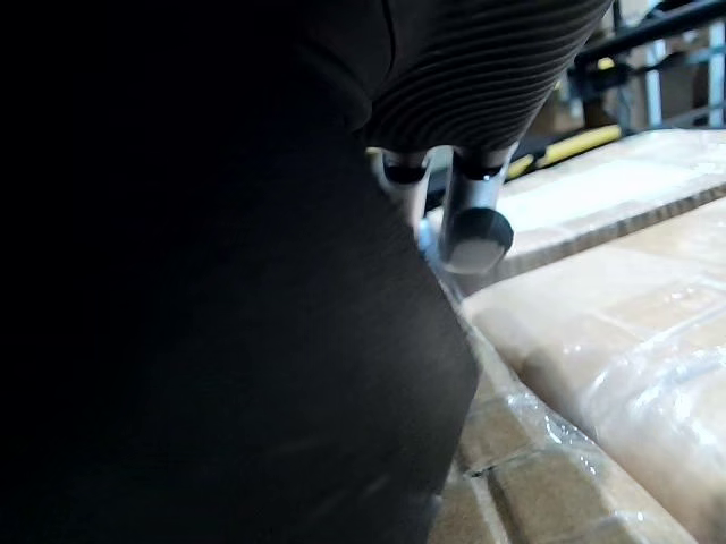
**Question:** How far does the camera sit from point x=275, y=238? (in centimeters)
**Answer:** About 3.9 cm from the camera.

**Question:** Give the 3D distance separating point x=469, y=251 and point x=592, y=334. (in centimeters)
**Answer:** Best guess: 4.7 cm.

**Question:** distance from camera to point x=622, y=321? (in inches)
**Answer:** Looks like 4.2 in.

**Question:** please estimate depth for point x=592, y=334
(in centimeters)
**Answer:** It's roughly 10.6 cm from the lens.

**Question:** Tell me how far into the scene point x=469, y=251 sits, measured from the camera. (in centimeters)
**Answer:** Maybe 10.2 cm.

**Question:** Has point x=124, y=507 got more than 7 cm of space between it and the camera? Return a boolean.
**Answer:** False

